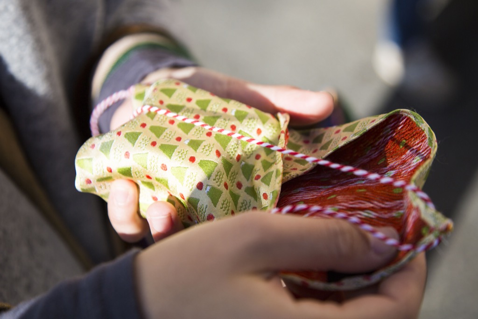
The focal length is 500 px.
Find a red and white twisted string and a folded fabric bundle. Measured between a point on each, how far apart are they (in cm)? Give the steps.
Red and white twisted string: at (299, 155), depth ~ 25.9 cm
Folded fabric bundle: at (270, 168), depth ~ 26.6 cm
Gap in the image plane ~ 1.6 cm
Depth gap = 26.6 - 25.9 = 0.7 cm
Distance = sqrt(gap in the image plane**2 + depth gap**2) = sqrt(1.6**2 + 0.7**2) = 1.7 cm
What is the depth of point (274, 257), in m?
0.209
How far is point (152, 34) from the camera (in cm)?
39.5
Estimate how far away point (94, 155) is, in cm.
27.7
